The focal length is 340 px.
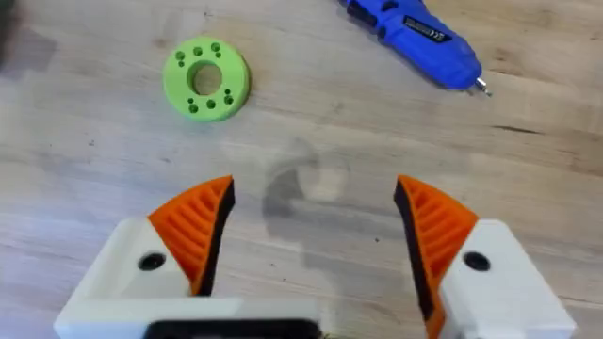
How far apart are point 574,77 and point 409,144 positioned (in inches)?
7.70

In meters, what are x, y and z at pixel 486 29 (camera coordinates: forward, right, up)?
(0.382, 0.201, 0.150)

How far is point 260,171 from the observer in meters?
0.389

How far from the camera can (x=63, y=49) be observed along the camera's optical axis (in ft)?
1.280

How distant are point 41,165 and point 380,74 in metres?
0.397

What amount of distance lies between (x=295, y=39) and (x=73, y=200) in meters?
0.312

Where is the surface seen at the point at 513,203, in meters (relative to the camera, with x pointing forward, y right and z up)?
(0.385, 0.233, -0.044)

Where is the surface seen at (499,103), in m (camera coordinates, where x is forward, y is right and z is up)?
(0.383, 0.216, 0.069)

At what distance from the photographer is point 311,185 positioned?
389 millimetres

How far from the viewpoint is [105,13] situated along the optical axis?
0.389 metres

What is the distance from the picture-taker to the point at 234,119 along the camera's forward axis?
0.389 metres

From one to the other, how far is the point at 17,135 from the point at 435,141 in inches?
18.65

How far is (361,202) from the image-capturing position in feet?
1.275

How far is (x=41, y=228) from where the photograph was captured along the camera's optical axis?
1.291 ft

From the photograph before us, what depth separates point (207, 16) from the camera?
38.7 cm

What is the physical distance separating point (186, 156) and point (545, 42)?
419 millimetres

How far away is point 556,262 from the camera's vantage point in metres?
0.386

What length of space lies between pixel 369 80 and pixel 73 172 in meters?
0.352
